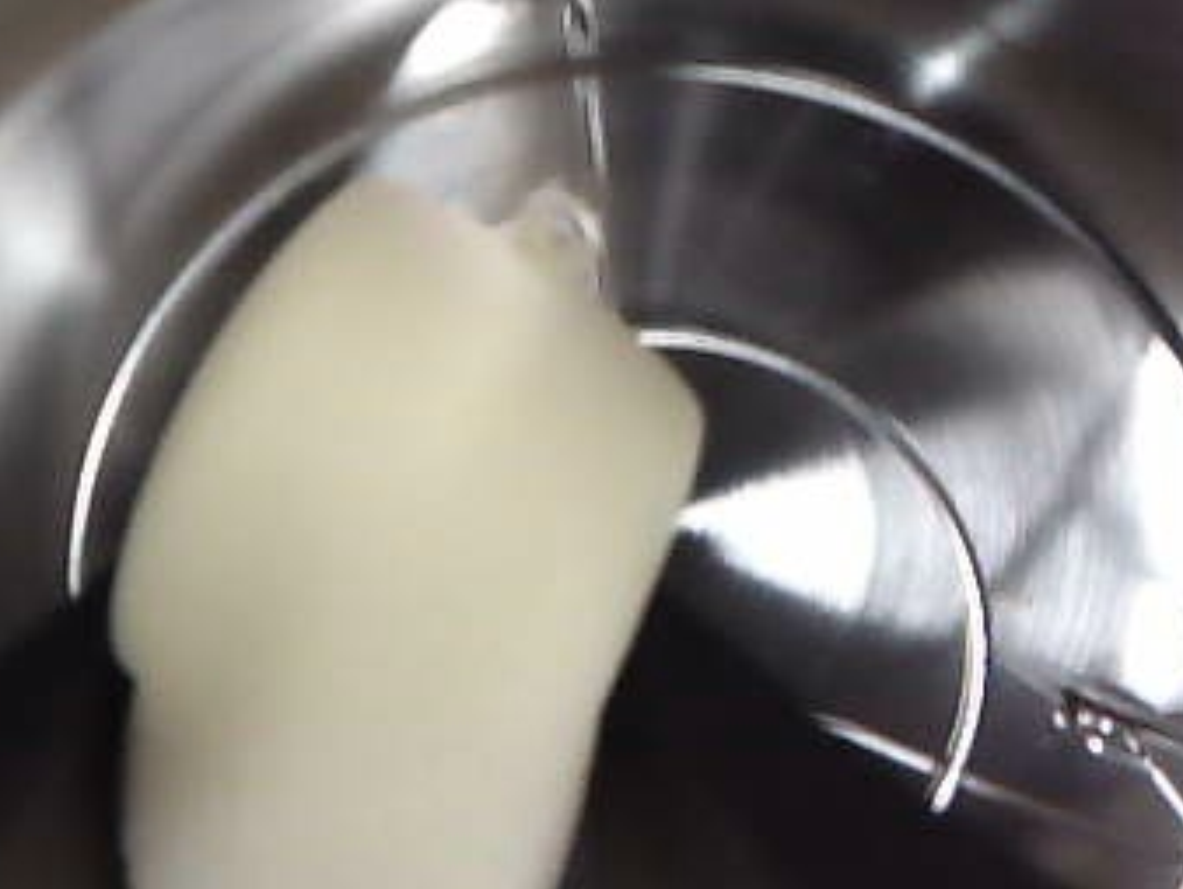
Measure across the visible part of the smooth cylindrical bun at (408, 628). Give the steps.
Real span ≈ 3.1 cm
Edge pixels: (127, 534), (608, 696)
Apparent span = √((608 - 127)² + (696 - 534)²) = 508 px
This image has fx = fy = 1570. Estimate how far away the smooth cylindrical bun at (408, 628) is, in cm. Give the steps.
Distance = focal length · real span / apparent span = 1570 · 3.1 / 508 = 9.6 cm
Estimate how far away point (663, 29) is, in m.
0.132
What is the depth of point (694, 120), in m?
0.138
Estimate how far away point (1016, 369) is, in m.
0.138
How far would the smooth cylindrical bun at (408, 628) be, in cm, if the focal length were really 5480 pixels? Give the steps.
Distance = focal length · real span / apparent span = 5480 · 3.1 / 508 = 33.4 cm
